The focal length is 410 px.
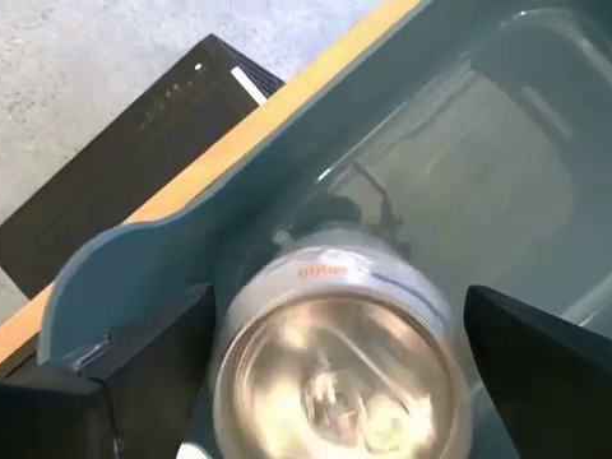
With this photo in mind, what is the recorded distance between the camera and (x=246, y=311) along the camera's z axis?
0.095 meters

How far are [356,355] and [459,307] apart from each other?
13.8cm

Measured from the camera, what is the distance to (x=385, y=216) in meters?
0.213

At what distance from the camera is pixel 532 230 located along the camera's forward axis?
0.215 m

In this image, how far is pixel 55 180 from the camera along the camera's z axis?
579 millimetres

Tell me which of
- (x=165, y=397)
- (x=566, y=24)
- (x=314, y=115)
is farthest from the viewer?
(x=566, y=24)

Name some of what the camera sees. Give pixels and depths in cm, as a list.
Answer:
- silver soda can (338,344): 9.6 cm

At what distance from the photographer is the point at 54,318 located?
103 millimetres

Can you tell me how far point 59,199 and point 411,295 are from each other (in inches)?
24.45

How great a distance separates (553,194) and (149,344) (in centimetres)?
21.3

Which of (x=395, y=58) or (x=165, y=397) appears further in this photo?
(x=395, y=58)

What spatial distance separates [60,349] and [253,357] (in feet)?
0.176

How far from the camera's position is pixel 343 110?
0.543ft

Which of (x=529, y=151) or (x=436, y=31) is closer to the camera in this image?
(x=436, y=31)

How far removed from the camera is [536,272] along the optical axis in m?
0.215

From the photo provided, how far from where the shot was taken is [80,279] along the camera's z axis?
0.107m

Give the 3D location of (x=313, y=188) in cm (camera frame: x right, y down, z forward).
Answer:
(0.3, -2.1, 20.9)

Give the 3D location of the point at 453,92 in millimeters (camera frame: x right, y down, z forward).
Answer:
(74, -69, 210)
